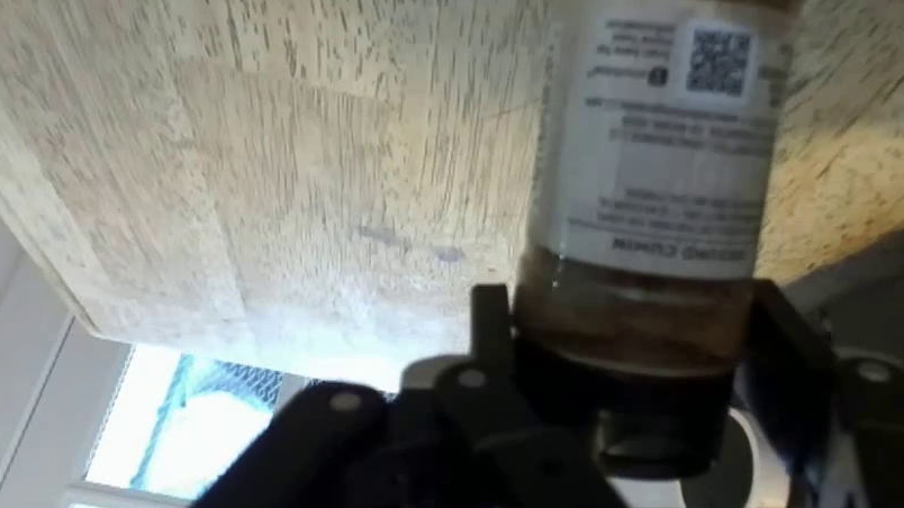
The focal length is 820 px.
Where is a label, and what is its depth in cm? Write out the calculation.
Position in the image: (668, 64)
Endpoints: (542, 120), (772, 148)
Size in the image = sqrt((772 - 542)^2 + (148 - 120)^2) = 232 px
Real size ≈ 3.9 cm
Distance from the camera = focal length * real size / size in the image = 820 * 3.9 / 232 = 13.8 cm
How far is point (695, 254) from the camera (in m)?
0.14
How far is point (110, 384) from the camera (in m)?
1.81
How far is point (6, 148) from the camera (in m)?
0.31
